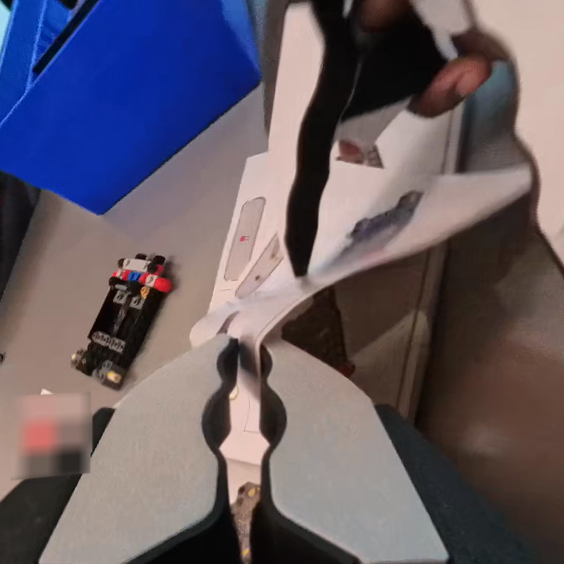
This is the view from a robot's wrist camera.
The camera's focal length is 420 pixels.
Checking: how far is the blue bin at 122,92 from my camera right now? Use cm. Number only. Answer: 31
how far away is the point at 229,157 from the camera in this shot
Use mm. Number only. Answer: 313
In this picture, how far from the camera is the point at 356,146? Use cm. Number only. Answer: 19
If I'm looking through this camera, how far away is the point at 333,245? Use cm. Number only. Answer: 22
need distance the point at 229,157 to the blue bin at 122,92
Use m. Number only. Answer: 0.08
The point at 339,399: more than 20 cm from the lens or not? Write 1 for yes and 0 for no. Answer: 0
